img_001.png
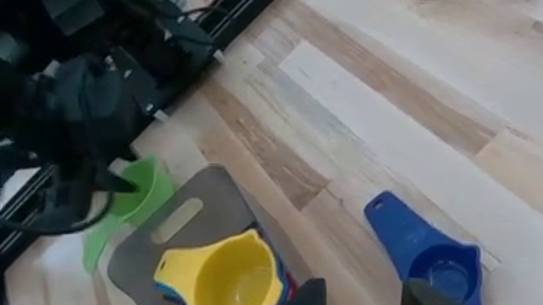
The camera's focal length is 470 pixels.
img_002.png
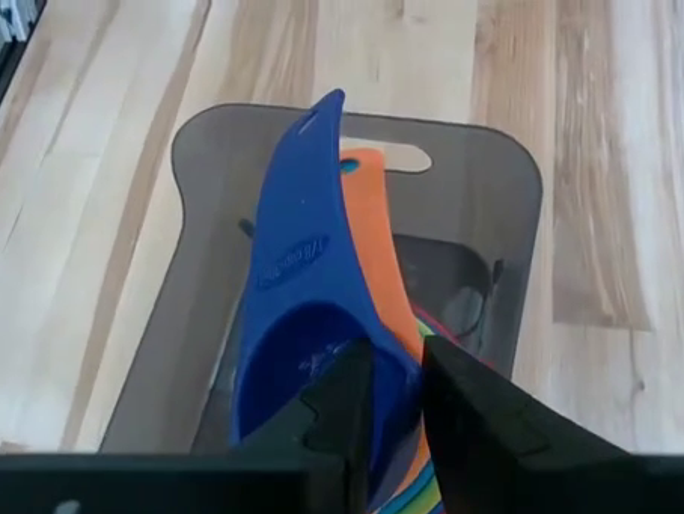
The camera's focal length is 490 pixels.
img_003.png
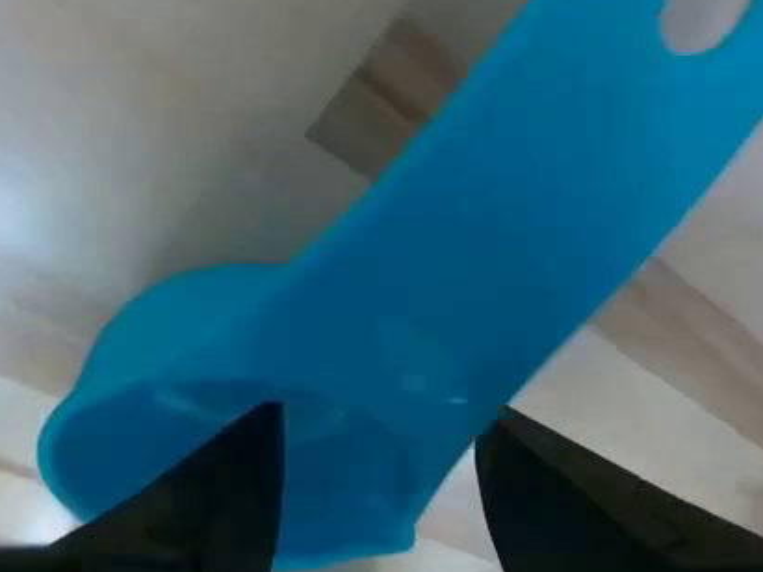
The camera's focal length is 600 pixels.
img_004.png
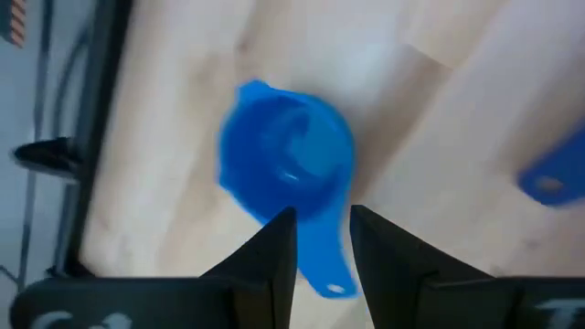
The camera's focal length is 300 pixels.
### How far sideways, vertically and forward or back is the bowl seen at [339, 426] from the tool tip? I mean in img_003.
Move the gripper 0.9 centimeters to the left, 0.2 centimeters up and 0.1 centimeters back.

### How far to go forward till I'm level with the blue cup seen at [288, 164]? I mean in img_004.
10.2 centimeters from the fingertips.

